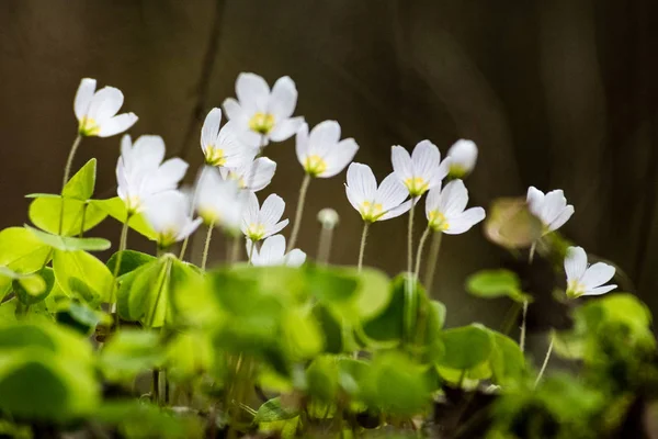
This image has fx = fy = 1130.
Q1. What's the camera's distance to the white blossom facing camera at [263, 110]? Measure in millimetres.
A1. It's roughly 276 millimetres from the lens.

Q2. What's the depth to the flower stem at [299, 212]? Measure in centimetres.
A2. Estimated at 28.3 centimetres.

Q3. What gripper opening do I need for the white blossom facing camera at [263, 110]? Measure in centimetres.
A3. 1.9 centimetres, roughly.

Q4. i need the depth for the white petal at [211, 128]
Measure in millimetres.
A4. Maybe 315 millimetres.

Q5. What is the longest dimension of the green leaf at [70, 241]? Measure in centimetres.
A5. That's around 2.3 centimetres.

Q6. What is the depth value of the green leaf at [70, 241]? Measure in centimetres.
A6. It's 29.9 centimetres away.

